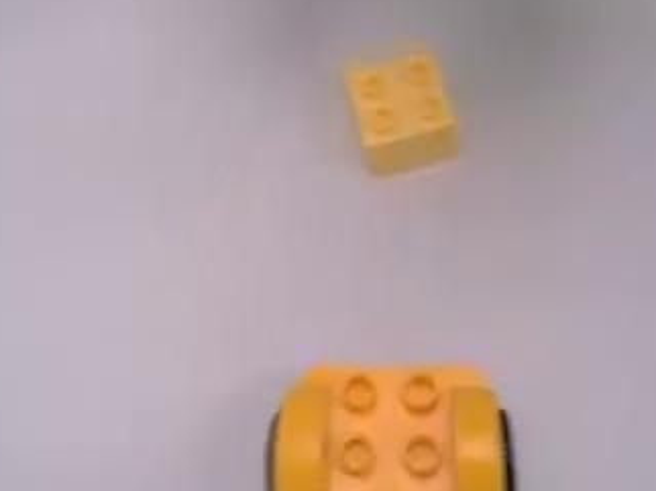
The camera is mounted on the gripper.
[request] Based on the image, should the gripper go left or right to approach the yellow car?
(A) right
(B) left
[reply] A
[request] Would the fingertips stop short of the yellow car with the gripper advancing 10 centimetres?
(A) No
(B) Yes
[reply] A
